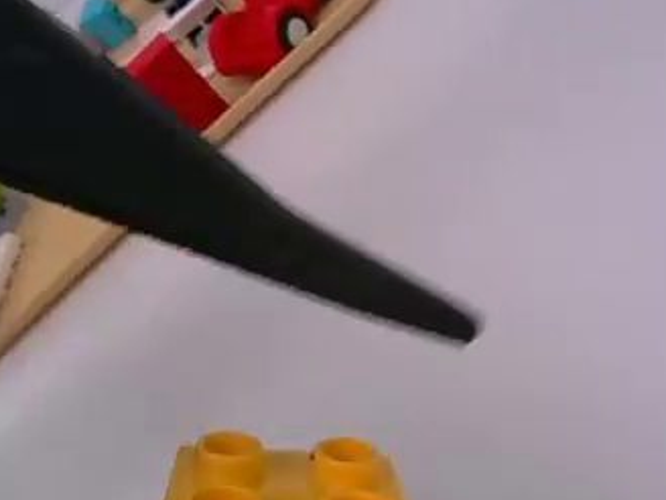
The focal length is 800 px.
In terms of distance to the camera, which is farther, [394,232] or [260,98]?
[260,98]

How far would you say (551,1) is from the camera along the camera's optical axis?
1.261 ft

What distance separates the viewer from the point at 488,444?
10.82 inches

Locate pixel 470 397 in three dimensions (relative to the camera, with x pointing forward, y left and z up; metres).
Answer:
(0.289, -0.049, -0.053)

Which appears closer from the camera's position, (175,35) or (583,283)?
(583,283)

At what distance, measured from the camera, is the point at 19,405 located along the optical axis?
0.436 m

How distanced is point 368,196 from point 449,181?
42mm

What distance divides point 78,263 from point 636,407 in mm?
327

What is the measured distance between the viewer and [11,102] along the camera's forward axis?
83 mm

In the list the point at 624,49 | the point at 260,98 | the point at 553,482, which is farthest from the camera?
the point at 260,98

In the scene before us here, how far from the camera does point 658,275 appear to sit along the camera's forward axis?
0.278 meters

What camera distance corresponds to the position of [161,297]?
42.0 cm

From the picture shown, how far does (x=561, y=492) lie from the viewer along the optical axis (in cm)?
25.3

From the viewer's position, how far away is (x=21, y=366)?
1.494 ft

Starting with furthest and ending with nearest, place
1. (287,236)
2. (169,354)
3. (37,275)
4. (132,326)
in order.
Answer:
(37,275) → (132,326) → (169,354) → (287,236)

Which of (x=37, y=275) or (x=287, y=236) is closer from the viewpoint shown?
(x=287, y=236)

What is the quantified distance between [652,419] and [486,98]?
6.80 inches

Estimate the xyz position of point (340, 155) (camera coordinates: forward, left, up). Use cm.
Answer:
(40.6, -0.3, 4.7)

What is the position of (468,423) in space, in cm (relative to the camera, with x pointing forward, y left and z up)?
(28.4, -4.8, -6.2)

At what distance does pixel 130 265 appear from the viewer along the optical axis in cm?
45.1

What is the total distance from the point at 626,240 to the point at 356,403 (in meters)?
0.117
